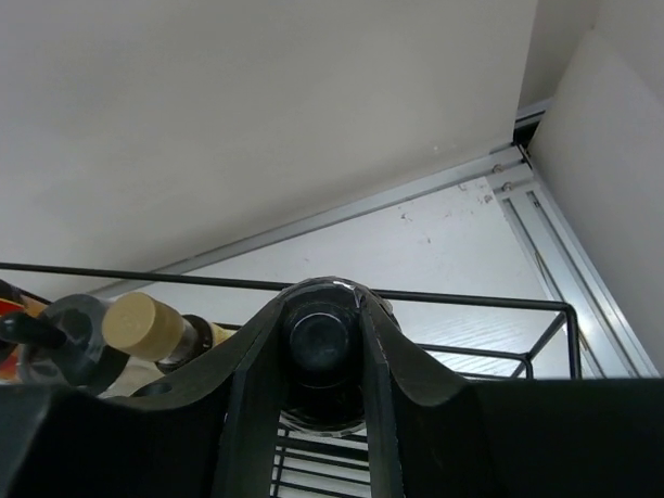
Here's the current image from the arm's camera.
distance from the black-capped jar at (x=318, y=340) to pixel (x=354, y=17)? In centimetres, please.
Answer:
31.2 cm
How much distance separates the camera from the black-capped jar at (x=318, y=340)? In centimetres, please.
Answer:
13.9 cm
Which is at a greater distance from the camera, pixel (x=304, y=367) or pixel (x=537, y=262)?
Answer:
pixel (x=537, y=262)
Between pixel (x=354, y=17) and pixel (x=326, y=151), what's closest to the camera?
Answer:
pixel (x=354, y=17)
